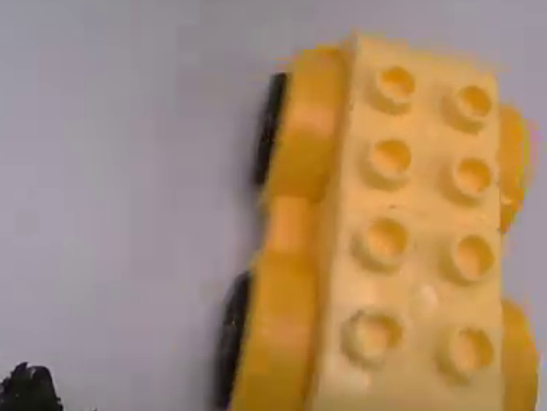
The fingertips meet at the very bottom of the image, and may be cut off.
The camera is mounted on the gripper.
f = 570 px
<question>In gripper-forward terms, how far away is the taxi from the tips? Report lengths in inches. Leave out the unit.</question>
<answer>0.5</answer>
<question>Which side of the fingers is the taxi on, and how far over? Report lengths in inches. Leave out the unit. Use signs: + is right.</question>
<answer>0.5</answer>
